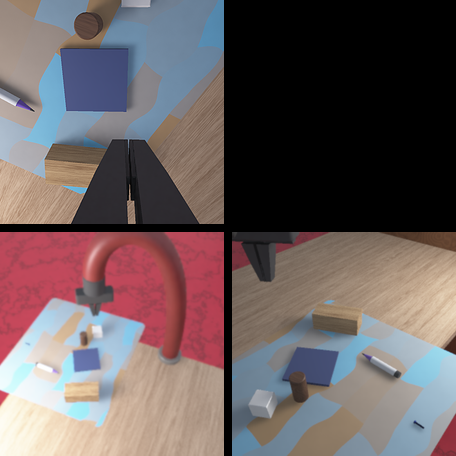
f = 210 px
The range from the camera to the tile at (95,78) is 326 mm.
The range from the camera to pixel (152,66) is 320 mm.
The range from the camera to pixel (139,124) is 363 mm.
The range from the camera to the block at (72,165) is 347 mm.
